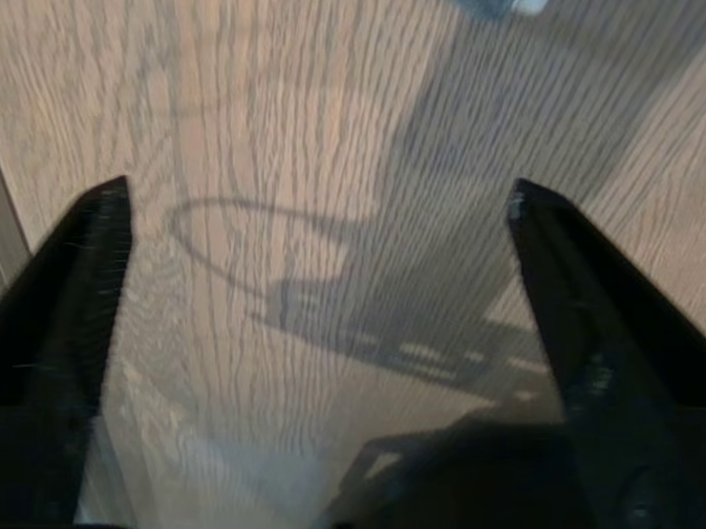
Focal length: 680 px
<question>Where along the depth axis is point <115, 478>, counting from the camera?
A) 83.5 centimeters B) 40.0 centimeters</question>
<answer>A)</answer>
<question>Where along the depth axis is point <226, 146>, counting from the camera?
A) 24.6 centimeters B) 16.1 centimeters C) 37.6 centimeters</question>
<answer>C)</answer>
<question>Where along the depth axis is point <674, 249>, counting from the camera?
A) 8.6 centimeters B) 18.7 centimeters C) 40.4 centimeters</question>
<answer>C)</answer>
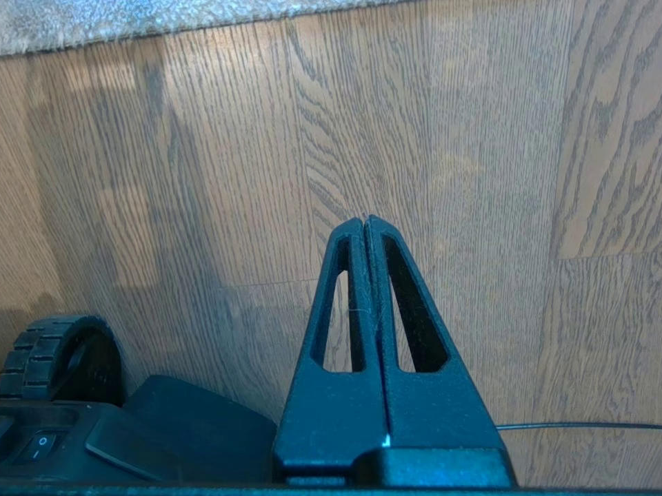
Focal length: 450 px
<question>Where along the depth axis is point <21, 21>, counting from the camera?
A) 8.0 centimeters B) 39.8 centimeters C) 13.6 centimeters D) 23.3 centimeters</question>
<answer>B)</answer>
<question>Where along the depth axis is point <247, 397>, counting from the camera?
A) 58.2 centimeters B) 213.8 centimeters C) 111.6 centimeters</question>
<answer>A)</answer>
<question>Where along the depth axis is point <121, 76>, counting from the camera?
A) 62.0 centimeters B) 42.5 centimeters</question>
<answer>B)</answer>
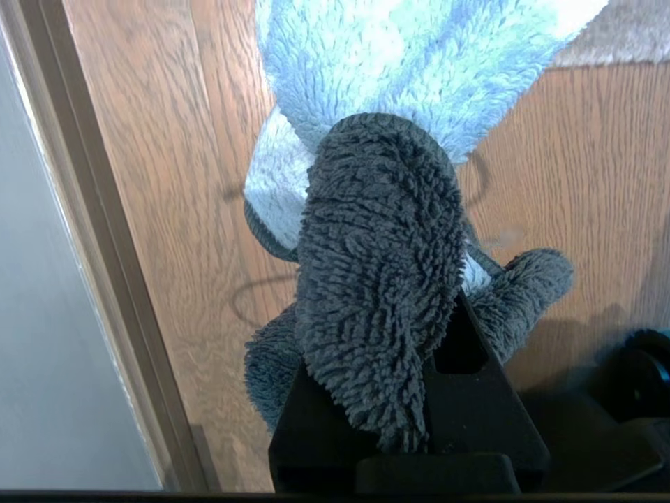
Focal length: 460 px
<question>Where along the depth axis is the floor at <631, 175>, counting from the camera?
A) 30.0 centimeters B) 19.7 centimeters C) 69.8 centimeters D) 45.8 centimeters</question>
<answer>D)</answer>
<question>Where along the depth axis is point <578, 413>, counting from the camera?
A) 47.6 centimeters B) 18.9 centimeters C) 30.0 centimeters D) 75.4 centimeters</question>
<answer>A)</answer>
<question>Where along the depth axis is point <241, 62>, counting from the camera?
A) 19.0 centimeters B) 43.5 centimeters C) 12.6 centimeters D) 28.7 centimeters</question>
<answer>B)</answer>
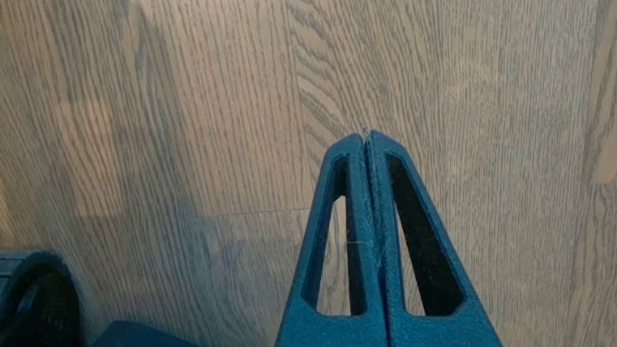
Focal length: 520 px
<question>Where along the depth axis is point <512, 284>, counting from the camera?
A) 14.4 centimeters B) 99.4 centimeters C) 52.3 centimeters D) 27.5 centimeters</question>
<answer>C)</answer>
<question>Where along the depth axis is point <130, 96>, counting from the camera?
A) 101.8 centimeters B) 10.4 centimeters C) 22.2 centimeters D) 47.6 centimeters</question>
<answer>D)</answer>
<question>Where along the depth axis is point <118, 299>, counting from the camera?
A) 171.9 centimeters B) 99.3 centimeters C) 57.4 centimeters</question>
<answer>C)</answer>
